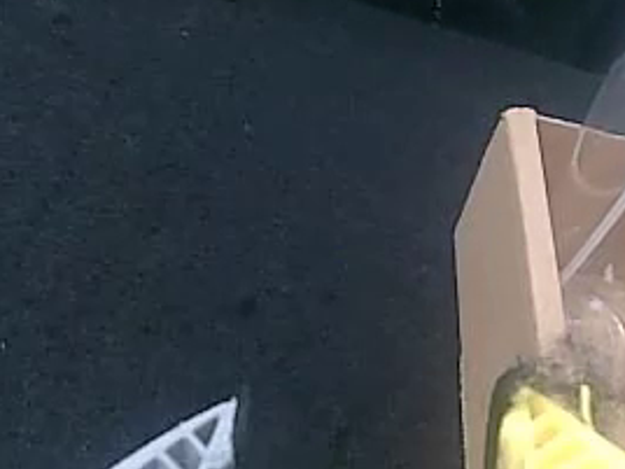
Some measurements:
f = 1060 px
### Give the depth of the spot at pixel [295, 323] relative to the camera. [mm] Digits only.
297

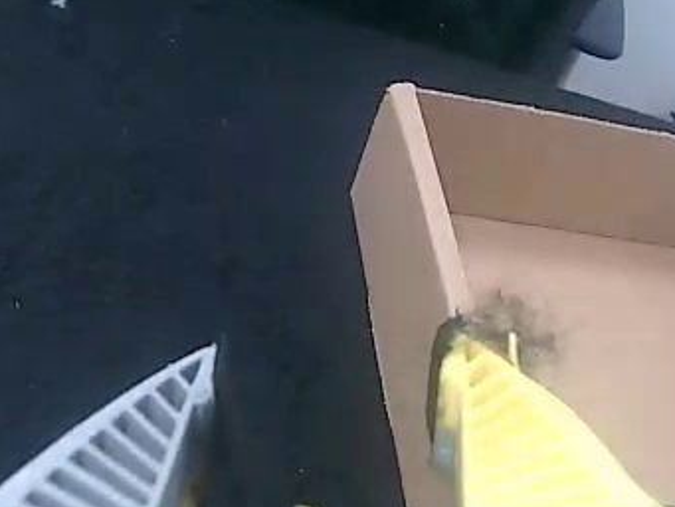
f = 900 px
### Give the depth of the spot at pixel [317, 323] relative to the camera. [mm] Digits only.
292

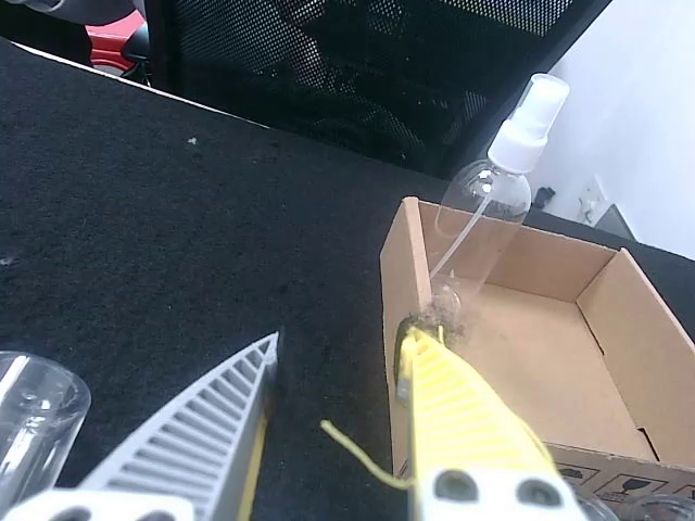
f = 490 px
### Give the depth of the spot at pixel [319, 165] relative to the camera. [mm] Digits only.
413

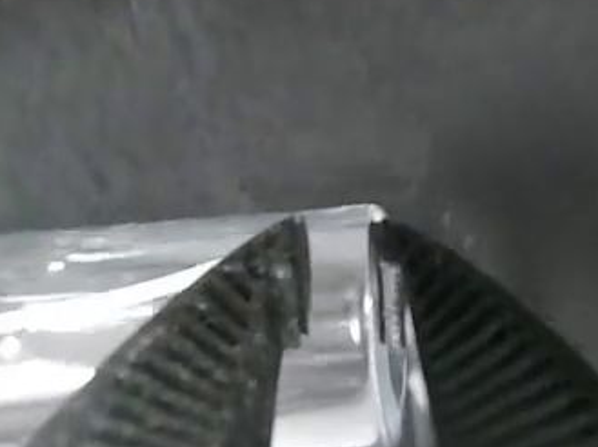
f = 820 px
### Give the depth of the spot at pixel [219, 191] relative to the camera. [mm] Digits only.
157

